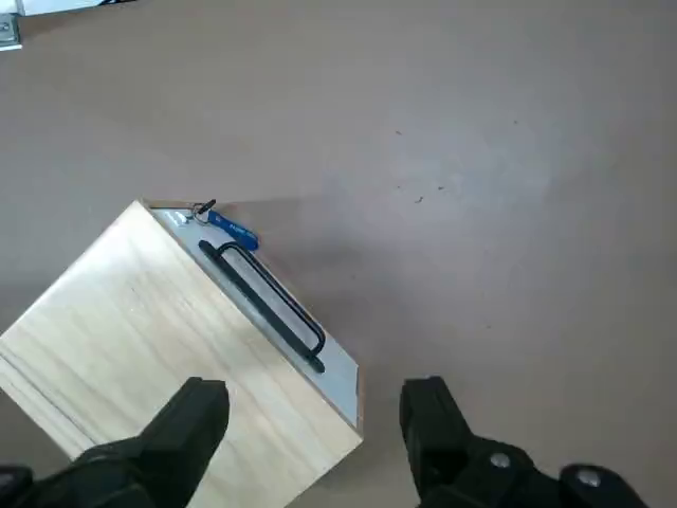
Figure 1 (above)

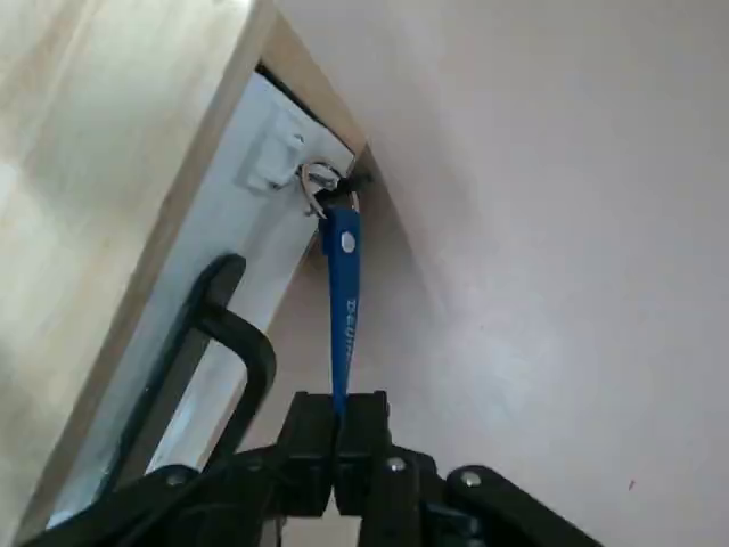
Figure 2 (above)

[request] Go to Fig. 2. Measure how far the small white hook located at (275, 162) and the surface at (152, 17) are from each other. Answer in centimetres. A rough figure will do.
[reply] approx 5 cm
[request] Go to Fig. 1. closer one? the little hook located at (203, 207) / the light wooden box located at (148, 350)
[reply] The light wooden box is closer.
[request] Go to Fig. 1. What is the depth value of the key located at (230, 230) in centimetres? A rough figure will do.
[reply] 57 cm or so.
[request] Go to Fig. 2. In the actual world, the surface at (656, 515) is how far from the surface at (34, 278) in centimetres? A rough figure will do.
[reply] About 39 cm apart.
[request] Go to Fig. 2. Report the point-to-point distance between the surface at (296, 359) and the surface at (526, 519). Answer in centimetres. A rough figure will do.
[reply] Roughly 25 cm.
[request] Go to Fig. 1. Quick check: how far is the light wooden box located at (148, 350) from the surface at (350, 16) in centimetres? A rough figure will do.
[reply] That's roughly 52 cm.
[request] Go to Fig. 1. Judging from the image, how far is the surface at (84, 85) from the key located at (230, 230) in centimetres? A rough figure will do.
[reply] They're about 33 cm apart.
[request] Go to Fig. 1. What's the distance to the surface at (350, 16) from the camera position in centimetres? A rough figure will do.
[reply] I'd estimate 58 cm.
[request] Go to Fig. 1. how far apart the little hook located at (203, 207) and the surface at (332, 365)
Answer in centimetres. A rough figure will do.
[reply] The distance is about 26 cm.
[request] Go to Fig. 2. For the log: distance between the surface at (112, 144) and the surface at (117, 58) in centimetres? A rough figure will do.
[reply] Approximately 2 cm.
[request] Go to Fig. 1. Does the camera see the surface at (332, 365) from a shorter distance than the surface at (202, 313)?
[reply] No
